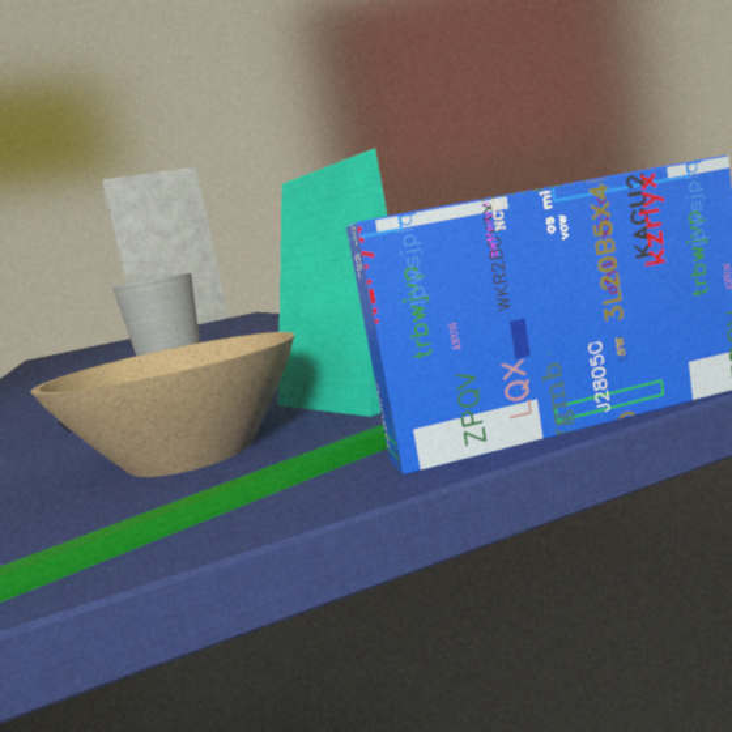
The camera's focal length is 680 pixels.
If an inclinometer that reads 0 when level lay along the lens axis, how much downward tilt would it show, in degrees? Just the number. 9
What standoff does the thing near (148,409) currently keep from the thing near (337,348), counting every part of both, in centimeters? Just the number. 3.3
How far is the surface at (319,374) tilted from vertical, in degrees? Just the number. 15
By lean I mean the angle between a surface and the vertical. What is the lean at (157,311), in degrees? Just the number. 6
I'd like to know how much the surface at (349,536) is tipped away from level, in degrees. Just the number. 90
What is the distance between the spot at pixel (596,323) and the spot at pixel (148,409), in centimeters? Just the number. 21.3
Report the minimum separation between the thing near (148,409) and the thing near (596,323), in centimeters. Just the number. 7.0
